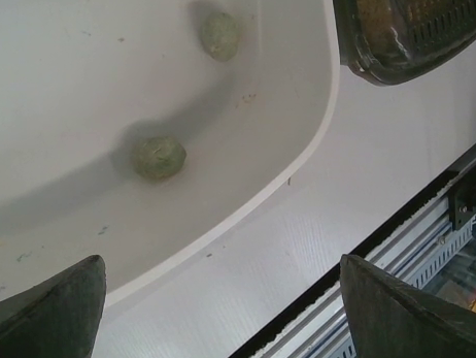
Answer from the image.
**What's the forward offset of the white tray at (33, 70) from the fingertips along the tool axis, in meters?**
0.130 meters

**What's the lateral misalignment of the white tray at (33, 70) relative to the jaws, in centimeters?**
left: 10.9 centimeters

